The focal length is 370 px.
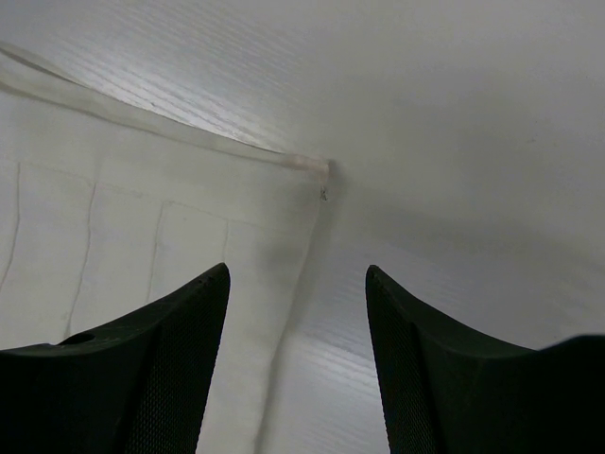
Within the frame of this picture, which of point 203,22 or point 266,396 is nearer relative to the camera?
point 203,22

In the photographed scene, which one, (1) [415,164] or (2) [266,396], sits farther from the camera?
(2) [266,396]

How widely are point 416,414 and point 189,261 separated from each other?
0.15 metres

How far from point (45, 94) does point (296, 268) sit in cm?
15.2

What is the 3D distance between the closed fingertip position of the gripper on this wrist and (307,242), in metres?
0.05

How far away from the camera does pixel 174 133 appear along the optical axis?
18.4 cm

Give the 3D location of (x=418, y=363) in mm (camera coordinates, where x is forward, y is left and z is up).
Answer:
(74, -21, -28)

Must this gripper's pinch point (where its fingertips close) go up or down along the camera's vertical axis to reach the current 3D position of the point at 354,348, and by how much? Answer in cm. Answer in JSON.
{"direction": "down", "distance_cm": 5.1}

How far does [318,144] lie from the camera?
0.601 ft

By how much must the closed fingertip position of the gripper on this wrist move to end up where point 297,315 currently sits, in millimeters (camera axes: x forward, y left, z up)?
(56, 2, -31)

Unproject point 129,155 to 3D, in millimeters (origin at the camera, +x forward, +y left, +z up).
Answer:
(186, 91, 35)

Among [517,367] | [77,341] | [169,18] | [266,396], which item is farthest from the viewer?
[266,396]

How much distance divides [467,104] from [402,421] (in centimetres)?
14.7

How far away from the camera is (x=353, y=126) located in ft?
0.59

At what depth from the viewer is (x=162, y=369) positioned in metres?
0.08

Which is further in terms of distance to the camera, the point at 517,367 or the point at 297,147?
the point at 297,147

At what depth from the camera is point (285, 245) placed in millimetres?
195

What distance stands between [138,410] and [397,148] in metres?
0.15

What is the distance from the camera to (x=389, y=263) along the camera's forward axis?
0.20 m

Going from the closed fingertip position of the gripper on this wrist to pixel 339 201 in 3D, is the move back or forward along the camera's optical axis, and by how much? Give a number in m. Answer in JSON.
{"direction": "forward", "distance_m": 0.040}

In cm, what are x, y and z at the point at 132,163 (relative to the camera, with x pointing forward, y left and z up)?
(18.7, 9.0, 3.1)

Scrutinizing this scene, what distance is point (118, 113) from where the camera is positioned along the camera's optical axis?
183mm

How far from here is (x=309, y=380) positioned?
21.5 cm

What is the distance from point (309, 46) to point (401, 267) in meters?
0.12

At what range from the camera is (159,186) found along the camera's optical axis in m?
0.19

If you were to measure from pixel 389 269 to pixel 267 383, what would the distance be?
97mm

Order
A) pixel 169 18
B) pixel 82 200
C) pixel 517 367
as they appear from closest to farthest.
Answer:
pixel 517 367 < pixel 169 18 < pixel 82 200
